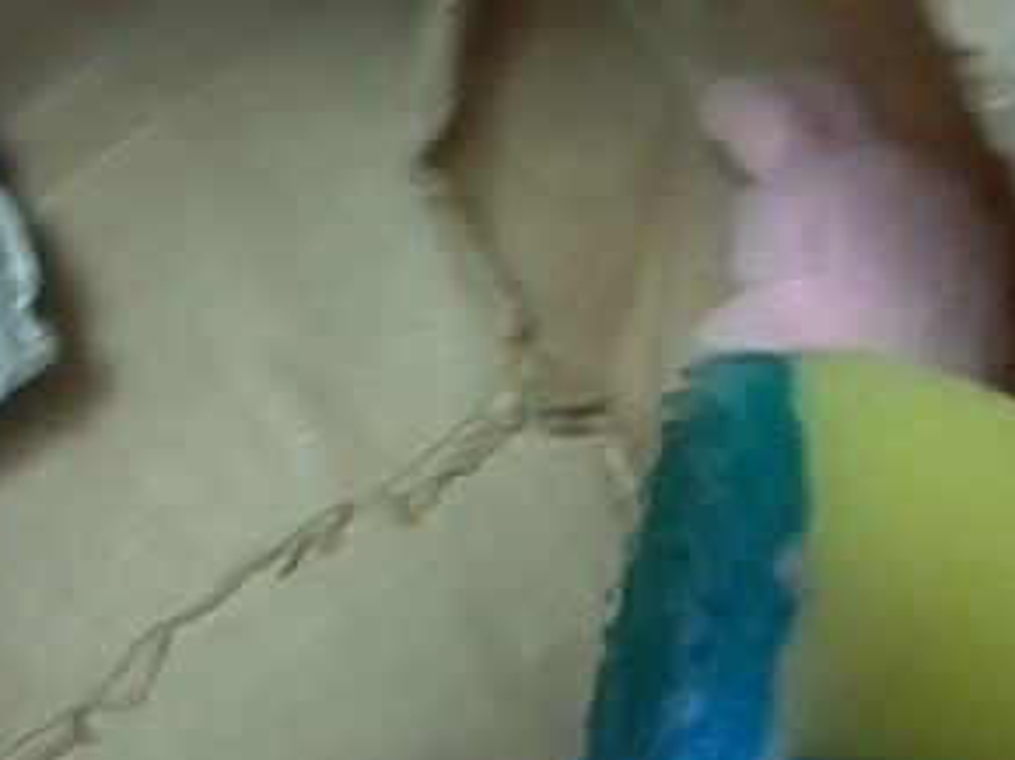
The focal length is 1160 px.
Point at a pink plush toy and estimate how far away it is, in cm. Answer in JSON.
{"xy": [866, 253], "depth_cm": 17.0}
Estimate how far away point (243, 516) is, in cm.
16.5
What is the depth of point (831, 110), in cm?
17.7
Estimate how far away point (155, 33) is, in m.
0.167
